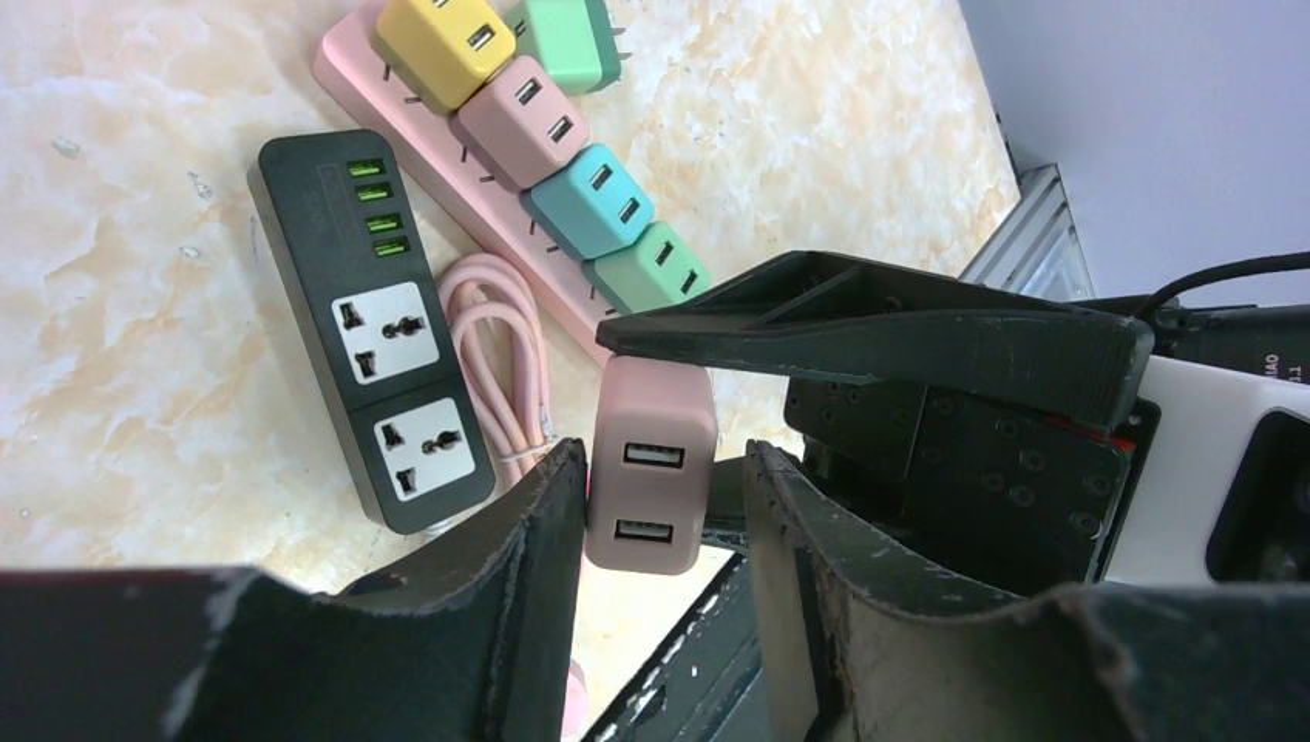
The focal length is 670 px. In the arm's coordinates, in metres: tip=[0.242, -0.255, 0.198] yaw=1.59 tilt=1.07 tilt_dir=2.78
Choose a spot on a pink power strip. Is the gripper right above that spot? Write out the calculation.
Pink power strip: pixel (450, 183)
Spot straight below the gripper: (665, 457)
Gap right in the image ≈ -0.005 m
Gap up in the image ≈ 0.108 m
Image right, in the arm's axes = (cos(yaw), sin(yaw)) = (cos(1.59), sin(1.59)) = (-0.019, 1.000)
Image up, in the arm's axes = (-sin(yaw), cos(yaw)) = (-1.000, -0.019)
Move = gap right * image right + gap up * image up = -0.005 * (-0.019, 1.000) + 0.108 * (-1.000, -0.019) = (-0.108, -0.007) m
Target = tip + move = (0.242, -0.255) + (-0.108, -0.007) = (0.134, -0.262) m
Distance to move = sqrt((-0.108)^2 + (-0.007)^2) = 0.108 m
Lined up (within 0.02 m)? 0.108 >= 0.02, so no
